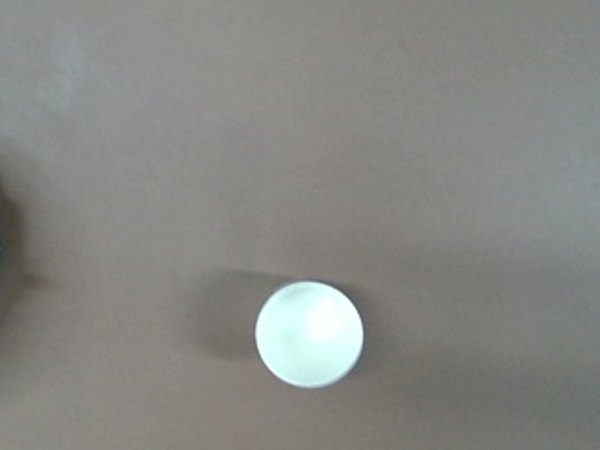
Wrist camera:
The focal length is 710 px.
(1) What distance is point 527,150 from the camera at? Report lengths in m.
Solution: 0.607 metres.
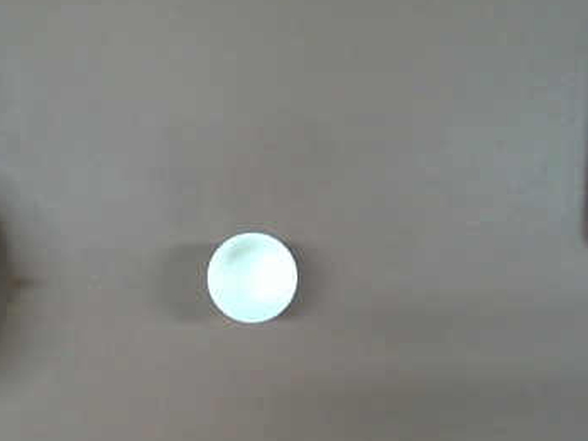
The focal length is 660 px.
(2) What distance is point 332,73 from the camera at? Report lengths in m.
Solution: 0.659 metres.
